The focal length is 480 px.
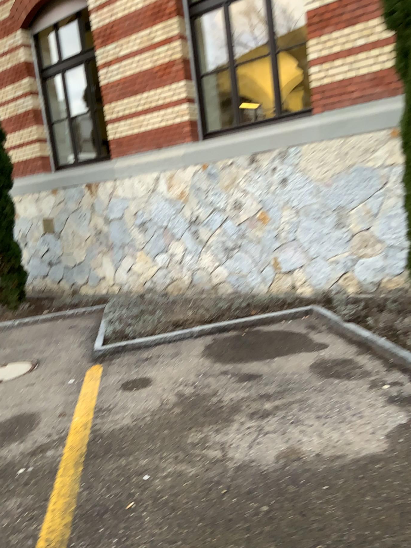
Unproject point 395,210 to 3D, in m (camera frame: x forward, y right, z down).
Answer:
(4.67, 1.86, -0.62)

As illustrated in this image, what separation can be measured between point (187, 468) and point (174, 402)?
0.87 m

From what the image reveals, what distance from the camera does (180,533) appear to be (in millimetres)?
2005

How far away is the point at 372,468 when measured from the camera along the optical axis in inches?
89.5

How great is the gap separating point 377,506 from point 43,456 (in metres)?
1.94

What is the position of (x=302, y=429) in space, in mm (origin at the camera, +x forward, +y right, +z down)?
(2722, 553, 885)

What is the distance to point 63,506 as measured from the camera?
92.7 inches

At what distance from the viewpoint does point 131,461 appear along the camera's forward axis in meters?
2.69

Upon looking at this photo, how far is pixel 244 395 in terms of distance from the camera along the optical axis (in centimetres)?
331

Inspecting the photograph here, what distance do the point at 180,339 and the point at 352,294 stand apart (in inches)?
69.1

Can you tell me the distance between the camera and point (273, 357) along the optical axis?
13.0ft

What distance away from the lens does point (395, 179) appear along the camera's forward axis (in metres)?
4.65

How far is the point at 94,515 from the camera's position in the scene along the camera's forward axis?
2253 millimetres

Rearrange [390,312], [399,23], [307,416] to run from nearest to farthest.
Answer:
[307,416] → [399,23] → [390,312]

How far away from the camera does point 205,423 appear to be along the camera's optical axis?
118 inches

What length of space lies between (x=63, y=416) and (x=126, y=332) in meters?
1.54

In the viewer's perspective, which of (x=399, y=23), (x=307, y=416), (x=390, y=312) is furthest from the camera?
(x=390, y=312)

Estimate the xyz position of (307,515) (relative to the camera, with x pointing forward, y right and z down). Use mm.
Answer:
(2024, 429, 1019)

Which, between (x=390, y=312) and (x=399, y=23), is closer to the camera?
(x=399, y=23)

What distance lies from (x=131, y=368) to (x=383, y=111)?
3.60m

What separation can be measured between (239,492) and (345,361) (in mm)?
1658
